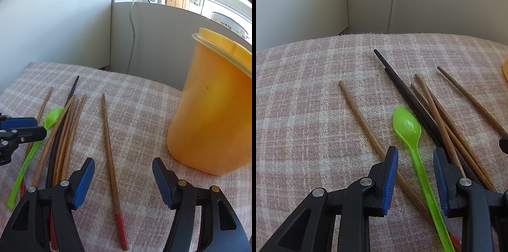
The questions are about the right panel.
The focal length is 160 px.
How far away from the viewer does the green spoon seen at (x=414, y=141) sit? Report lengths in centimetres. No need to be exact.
about 13 cm
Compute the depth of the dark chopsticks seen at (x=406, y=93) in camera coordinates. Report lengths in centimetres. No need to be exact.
about 16 cm
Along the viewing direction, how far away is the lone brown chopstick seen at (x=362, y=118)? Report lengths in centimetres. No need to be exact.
about 15 cm
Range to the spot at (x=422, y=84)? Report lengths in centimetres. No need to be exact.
about 16 cm
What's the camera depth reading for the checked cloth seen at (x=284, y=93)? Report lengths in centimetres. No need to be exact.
about 16 cm
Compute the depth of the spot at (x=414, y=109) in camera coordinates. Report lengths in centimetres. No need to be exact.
about 15 cm
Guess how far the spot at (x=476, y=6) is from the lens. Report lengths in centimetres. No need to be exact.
about 22 cm
